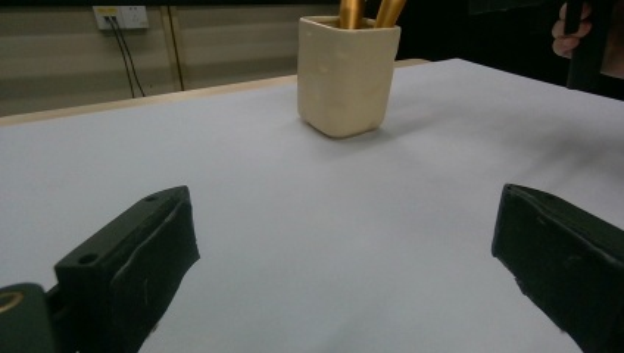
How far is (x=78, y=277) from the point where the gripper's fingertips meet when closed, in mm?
78

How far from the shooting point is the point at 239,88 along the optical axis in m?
0.51

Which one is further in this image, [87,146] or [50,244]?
[87,146]

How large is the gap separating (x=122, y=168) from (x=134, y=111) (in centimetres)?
13.1

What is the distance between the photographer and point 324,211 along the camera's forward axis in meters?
0.24

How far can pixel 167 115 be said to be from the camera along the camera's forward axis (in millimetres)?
368

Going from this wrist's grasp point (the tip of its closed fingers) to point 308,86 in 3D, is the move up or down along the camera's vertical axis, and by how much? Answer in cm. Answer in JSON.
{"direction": "up", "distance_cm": 10.0}

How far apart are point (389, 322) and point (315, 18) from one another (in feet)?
0.96

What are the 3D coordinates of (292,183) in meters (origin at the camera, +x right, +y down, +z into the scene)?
(-0.016, 0.006, 0.267)

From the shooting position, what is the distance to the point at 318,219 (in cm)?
23.1

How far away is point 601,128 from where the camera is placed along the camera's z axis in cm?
40.5

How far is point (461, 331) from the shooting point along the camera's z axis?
0.16 metres

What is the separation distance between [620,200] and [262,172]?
30.7 centimetres

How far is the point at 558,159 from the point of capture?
32.8cm

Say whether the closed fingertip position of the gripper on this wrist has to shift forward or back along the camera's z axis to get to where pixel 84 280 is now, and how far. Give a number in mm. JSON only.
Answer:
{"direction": "back", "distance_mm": 57}

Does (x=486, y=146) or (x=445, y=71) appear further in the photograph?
(x=445, y=71)

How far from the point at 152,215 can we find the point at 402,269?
0.16 m

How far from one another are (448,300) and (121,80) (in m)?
1.45

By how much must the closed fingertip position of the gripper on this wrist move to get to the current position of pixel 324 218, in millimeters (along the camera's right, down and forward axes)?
(-1, 24, 120)

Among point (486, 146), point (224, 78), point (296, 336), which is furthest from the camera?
point (224, 78)

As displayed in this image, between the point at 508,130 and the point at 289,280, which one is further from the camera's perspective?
the point at 508,130

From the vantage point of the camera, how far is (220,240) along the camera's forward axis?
0.21 m

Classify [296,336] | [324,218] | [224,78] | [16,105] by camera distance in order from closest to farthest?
[296,336], [324,218], [16,105], [224,78]

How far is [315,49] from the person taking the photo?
302 mm

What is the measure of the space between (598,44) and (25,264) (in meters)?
0.48

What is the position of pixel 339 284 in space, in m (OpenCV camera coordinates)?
(0.016, 0.063, 0.185)

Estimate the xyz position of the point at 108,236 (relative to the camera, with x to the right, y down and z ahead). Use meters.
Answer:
(-0.041, 0.012, 0.065)
